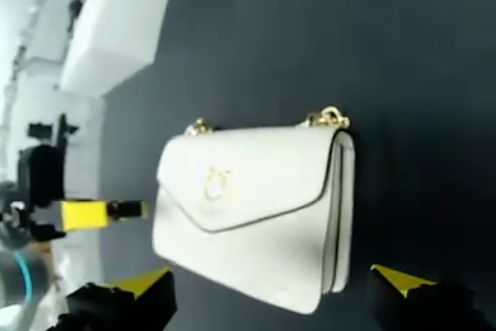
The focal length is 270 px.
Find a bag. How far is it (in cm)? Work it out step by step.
Location: (257, 205)
Edge pixels: (249, 296), (256, 128)
Size in the image = sqrt((256 - 249)^2 + (296 - 128)^2) = 168 px
Actual size: about 13.3 cm
Distance = focal length * actual size / size in the image = 270 * 13.3 / 168 = 21.4 cm
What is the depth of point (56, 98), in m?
1.730
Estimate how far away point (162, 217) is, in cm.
27.1
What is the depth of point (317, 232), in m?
0.168
